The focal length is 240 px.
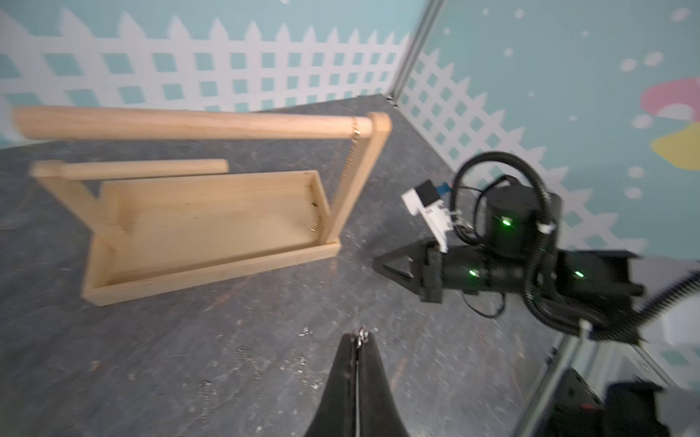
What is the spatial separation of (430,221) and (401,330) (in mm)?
173

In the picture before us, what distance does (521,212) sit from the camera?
0.823 ft

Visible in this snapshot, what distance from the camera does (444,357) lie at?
383 mm

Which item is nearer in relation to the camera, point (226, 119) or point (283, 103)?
point (226, 119)

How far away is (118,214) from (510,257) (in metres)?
0.512

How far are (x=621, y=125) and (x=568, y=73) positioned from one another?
0.426ft

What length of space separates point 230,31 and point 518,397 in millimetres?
750

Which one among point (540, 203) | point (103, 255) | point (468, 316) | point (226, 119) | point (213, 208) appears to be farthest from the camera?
point (468, 316)

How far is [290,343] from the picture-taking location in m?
0.329

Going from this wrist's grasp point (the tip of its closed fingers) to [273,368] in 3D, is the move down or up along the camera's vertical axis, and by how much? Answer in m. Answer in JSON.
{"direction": "down", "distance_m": 0.135}

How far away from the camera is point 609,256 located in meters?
0.260

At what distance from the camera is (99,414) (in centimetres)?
24.6

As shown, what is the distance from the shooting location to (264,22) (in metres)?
0.453

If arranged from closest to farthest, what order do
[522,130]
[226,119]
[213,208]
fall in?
[226,119] → [213,208] → [522,130]

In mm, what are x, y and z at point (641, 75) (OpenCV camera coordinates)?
(484, -215, 409)

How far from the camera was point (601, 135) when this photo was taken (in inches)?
18.40

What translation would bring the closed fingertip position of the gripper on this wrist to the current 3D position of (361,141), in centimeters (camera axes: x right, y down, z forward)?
(0.8, -11.5, 14.3)

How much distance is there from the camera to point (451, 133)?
70.7cm

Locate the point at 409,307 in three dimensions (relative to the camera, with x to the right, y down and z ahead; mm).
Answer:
(95, 150, 409)

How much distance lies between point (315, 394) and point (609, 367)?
0.563 metres

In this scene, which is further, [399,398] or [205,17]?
[205,17]

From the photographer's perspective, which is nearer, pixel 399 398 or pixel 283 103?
pixel 399 398

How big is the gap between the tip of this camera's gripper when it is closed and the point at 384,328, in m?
0.310

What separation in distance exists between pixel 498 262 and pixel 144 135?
0.358 metres

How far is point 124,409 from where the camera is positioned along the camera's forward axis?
0.252m

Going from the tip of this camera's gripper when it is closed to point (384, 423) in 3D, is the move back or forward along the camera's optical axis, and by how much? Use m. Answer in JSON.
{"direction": "back", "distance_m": 0.037}

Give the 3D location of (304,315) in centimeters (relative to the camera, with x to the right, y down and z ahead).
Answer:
(-7.0, 14.1, 35.3)
